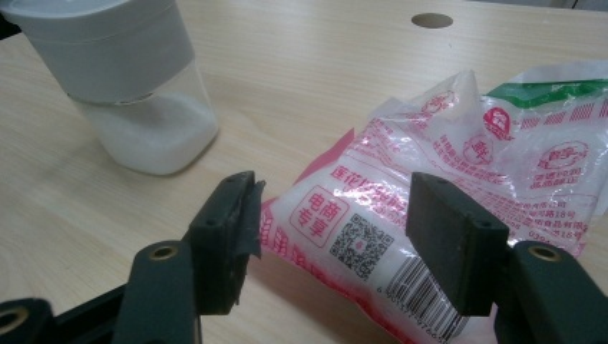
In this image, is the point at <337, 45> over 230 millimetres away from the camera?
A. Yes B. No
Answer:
A
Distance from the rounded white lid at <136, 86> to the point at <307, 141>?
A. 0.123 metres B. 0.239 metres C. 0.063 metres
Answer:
A
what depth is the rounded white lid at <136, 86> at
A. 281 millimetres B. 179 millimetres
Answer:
B
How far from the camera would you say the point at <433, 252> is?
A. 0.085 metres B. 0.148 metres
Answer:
A
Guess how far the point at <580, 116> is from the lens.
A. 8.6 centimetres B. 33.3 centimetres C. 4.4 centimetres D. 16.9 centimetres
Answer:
D
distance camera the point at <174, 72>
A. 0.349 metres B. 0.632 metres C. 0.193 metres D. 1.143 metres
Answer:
C
